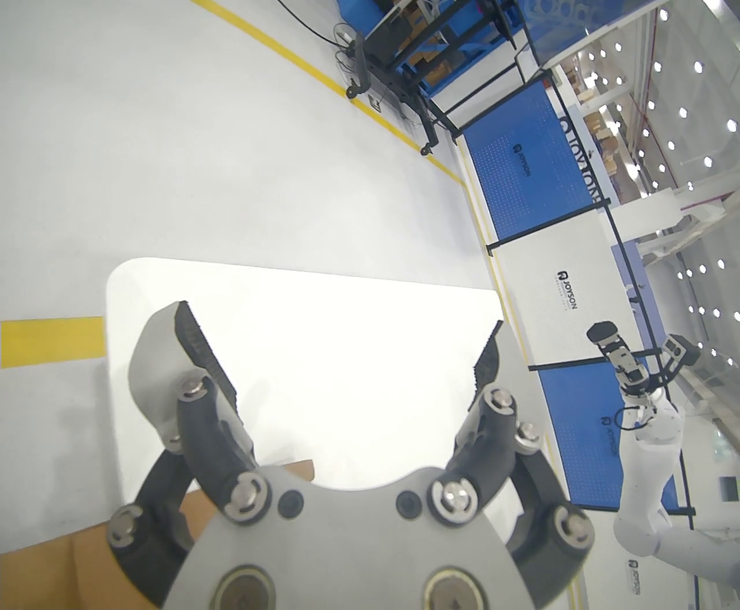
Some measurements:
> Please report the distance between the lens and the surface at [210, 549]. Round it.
2 inches.
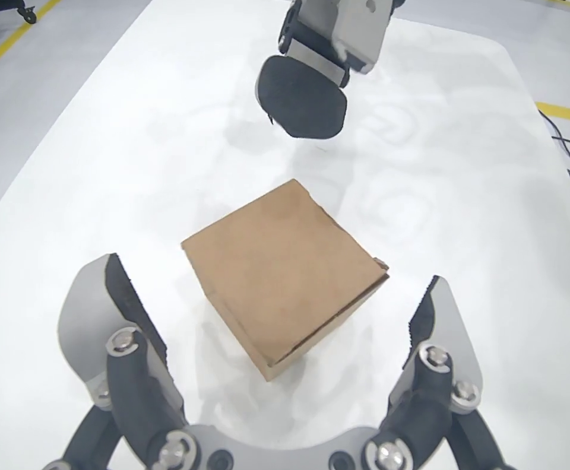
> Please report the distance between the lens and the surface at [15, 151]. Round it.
45 inches.
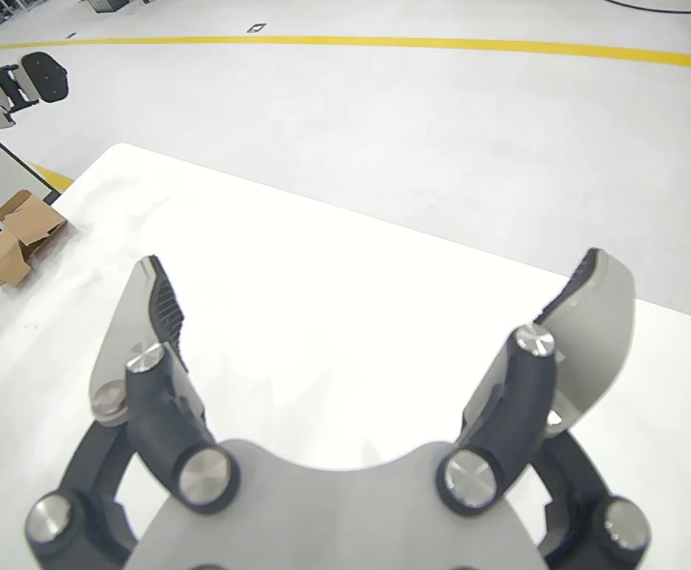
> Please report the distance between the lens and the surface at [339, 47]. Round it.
71 inches.
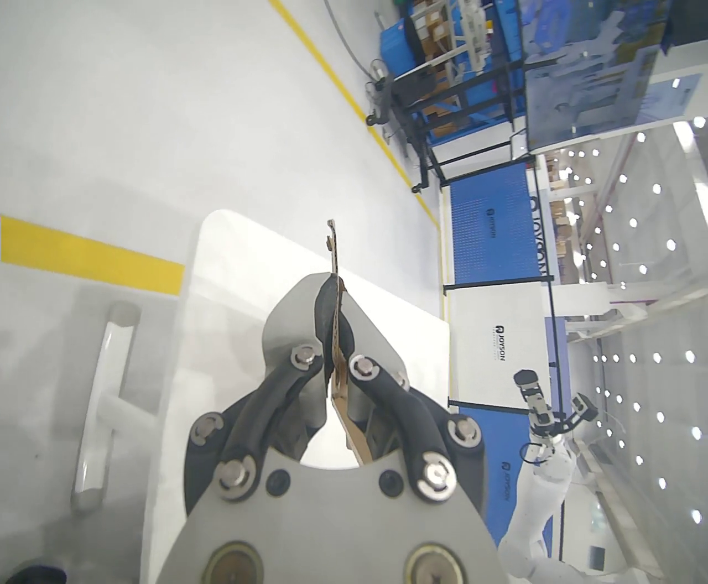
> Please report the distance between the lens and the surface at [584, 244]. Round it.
139 inches.
